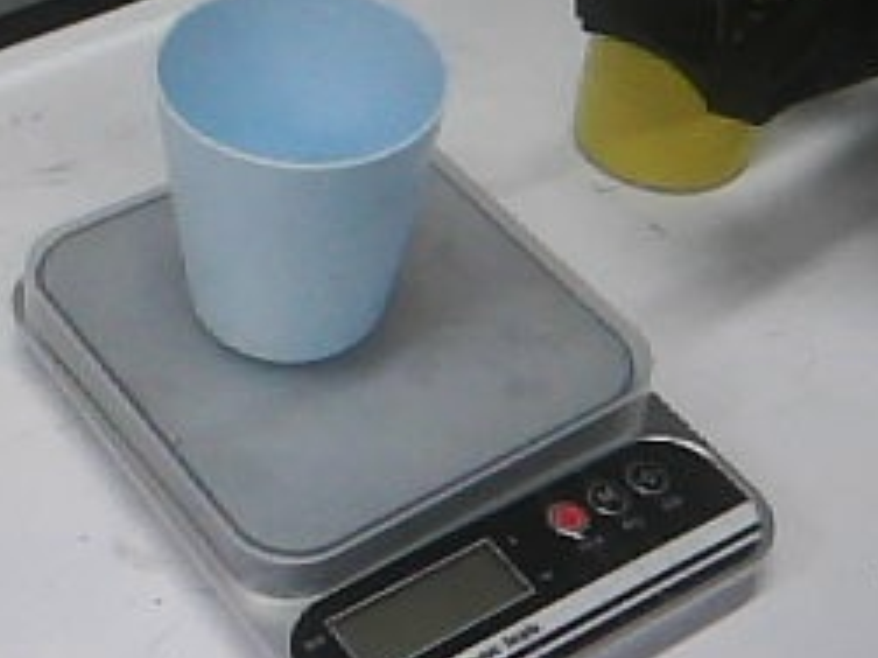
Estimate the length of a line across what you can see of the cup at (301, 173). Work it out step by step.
True size: about 6.4 cm
Edges: (169, 173), (425, 173)
Size in the image = 425 - 169 = 256 px
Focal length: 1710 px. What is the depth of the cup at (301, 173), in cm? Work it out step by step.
Depth = focal length * true size / size in the image = 1710 * 6.4 / 256 = 42.8 cm
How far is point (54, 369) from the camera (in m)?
0.50
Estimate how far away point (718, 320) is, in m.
0.55
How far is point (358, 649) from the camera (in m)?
0.44
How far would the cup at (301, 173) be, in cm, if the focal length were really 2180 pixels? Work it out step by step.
Depth = focal length * true size / size in the image = 2180 * 6.4 / 256 = 54.5 cm
